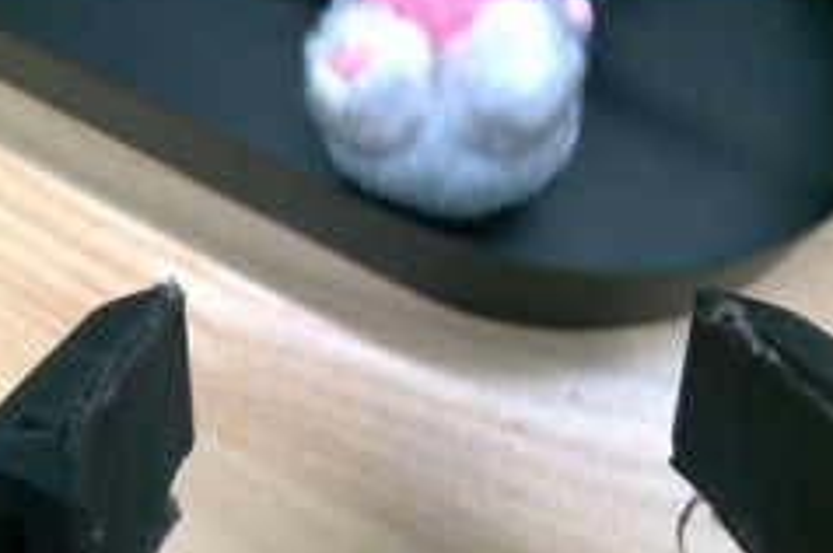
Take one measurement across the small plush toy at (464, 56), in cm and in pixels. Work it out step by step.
True size ≈ 5.1 cm
Endpoints: (306, 56), (582, 56)
Size in pixels = 582 − 306 = 276 px
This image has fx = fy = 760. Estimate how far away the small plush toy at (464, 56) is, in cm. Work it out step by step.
Distance = focal length × true size / size in pixels = 760 × 5.1 / 276 = 14.0 cm
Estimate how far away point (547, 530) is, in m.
0.15
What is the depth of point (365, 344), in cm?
16.3
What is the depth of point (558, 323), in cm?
16.1
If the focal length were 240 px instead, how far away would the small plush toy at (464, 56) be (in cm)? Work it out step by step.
Distance = focal length × true size / size in pixels = 240 × 5.1 / 276 = 4.4 cm
